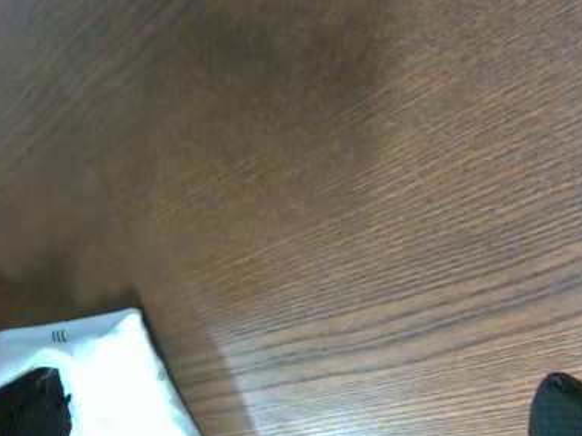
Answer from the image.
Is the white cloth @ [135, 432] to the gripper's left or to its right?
Left.

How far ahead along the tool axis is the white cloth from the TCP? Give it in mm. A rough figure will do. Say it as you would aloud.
One hundred eighteen millimetres.

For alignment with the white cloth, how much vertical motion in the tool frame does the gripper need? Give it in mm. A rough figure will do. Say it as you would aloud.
One hundred forty-three millimetres down.

